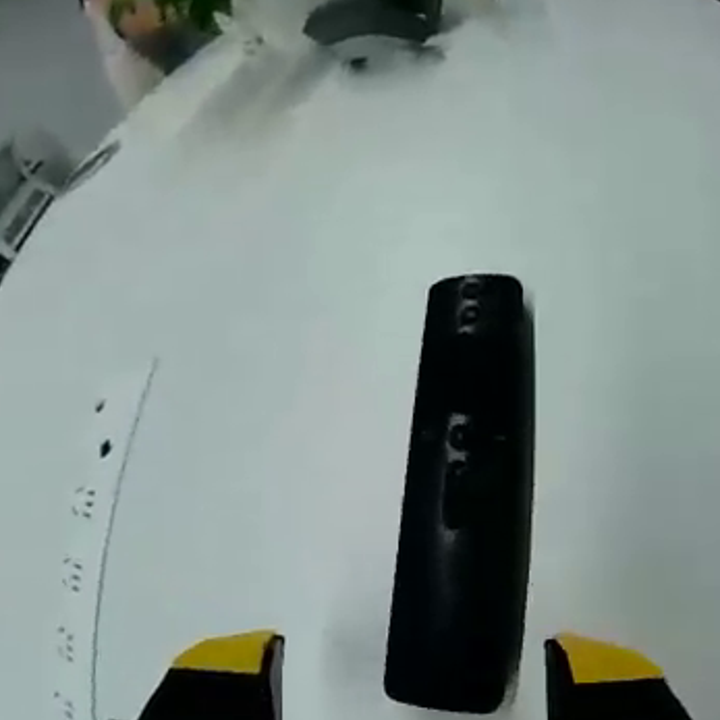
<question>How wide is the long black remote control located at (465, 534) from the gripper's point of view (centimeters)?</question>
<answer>4 cm</answer>
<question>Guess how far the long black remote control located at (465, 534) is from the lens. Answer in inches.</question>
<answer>5 in</answer>
